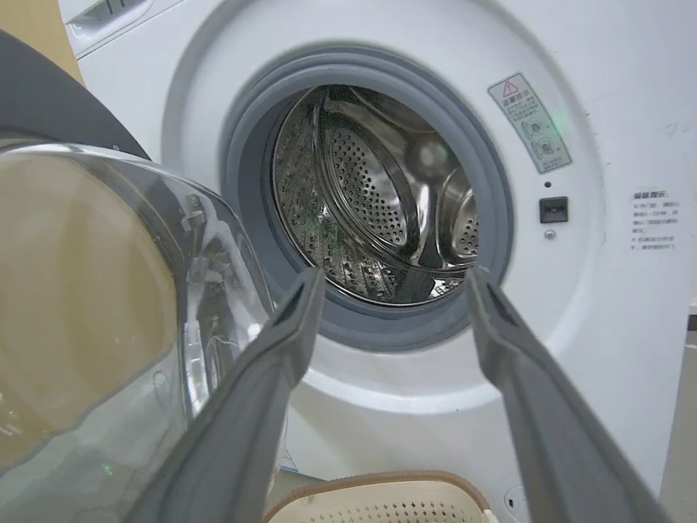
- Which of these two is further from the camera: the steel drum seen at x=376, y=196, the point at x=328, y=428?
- The steel drum seen at x=376, y=196.
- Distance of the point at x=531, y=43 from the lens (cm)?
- 23.0 centimetres.
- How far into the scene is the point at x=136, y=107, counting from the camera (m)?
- 0.425 metres.
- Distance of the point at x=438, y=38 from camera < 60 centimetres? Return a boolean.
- True
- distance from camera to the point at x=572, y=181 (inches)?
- 10.3 inches.
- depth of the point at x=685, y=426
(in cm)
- 52.3 centimetres.
